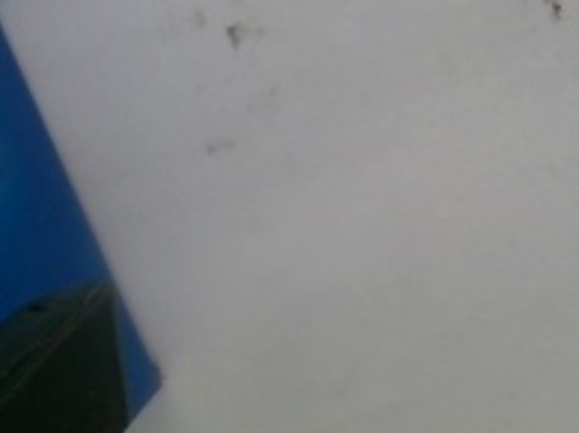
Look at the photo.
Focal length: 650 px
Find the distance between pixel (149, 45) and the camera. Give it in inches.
9.8 in.
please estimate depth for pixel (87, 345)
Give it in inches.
3.5 in.
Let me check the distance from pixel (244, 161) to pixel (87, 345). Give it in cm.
16.7 cm.
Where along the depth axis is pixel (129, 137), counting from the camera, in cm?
25.4 cm.
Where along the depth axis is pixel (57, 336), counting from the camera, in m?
0.081 m.
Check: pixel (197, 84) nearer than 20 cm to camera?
No.
